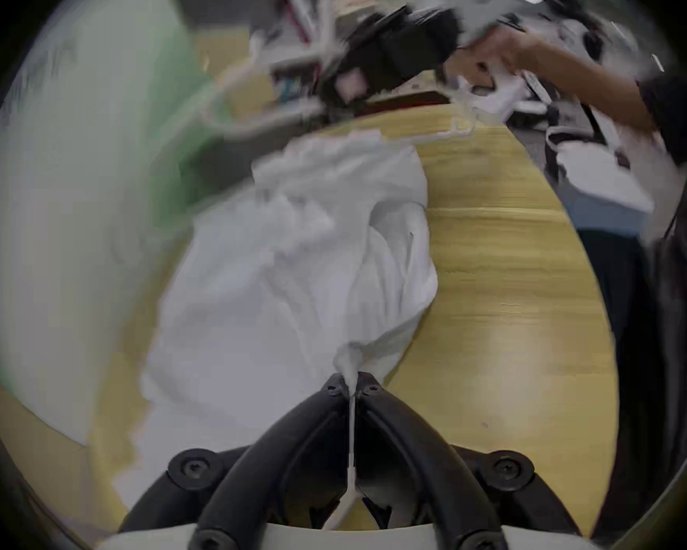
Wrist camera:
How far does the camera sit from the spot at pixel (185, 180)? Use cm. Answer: 52.4 cm.
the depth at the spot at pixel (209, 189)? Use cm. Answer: 59.8 cm.
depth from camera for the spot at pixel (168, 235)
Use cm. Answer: 49.0 cm.
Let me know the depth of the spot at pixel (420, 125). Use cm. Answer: 40.3 cm.
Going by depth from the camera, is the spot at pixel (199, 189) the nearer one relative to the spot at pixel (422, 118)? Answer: No.
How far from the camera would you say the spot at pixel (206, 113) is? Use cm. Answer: 52.5 cm.
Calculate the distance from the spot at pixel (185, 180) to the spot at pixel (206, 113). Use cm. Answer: 25.4 cm.
